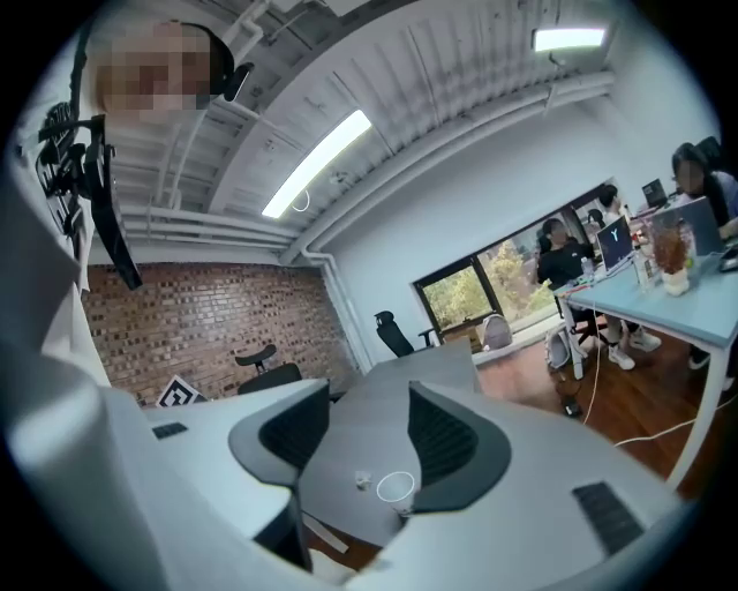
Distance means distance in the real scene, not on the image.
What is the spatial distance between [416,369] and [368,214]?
7.754 ft

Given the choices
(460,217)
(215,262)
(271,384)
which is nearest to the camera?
(271,384)

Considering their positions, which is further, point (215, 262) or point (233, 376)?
point (215, 262)

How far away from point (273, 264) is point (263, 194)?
0.98 m

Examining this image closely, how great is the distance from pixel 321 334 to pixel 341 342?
1.463 feet

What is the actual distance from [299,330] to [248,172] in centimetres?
199.7

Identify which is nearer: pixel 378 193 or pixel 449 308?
pixel 378 193

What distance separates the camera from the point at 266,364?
170.0 cm

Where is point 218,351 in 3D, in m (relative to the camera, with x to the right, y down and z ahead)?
(-1.454, 0.573, 1.336)

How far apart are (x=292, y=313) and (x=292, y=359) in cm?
63.0

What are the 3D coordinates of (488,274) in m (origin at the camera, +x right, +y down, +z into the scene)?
(1.608, -0.245, 2.068)

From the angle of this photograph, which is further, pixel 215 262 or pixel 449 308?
pixel 449 308

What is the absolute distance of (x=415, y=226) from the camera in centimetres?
232.2

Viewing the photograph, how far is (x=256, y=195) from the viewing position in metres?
1.72

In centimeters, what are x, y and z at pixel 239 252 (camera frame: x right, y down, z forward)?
(-166.8, -51.9, 192.4)

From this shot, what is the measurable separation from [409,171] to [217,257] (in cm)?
244.0

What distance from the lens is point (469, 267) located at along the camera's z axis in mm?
2189

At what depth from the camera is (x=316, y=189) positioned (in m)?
2.16

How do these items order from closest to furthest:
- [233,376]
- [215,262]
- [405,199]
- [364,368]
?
[233,376] → [215,262] → [405,199] → [364,368]

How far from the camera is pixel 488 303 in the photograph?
2126 millimetres

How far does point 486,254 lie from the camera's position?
2.05 meters

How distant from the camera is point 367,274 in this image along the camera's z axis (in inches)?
107.02

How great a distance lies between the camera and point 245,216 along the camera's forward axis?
1827 millimetres
